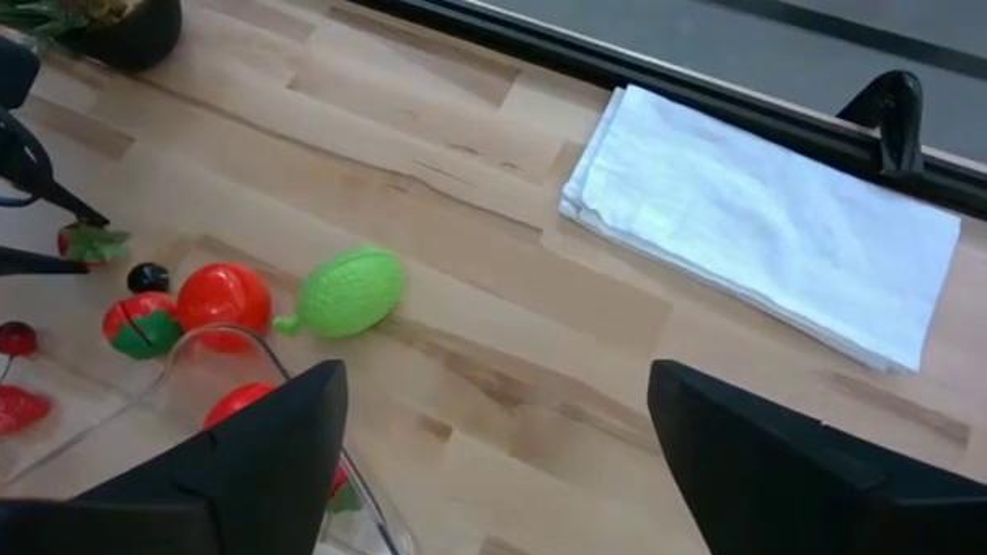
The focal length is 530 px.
Prompt: Which of the white cloth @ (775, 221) and the green fruit sits nearer to my fingertips?
[a] the green fruit
[b] the white cloth
Response: [a]

